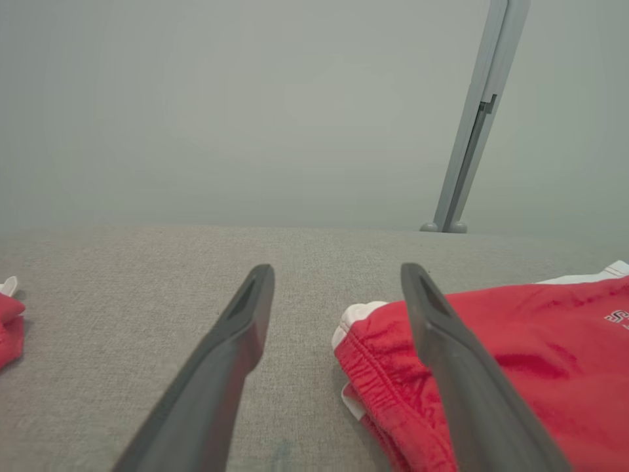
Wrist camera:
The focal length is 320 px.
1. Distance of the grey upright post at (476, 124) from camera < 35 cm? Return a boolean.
False
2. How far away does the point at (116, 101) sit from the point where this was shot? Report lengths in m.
~0.564 m.
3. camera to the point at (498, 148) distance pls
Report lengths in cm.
~62.0 cm.
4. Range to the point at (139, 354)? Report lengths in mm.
~204 mm.
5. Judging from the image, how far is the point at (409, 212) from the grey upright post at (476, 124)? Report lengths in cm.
~21.3 cm.
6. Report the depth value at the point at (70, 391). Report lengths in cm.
~18.2 cm.
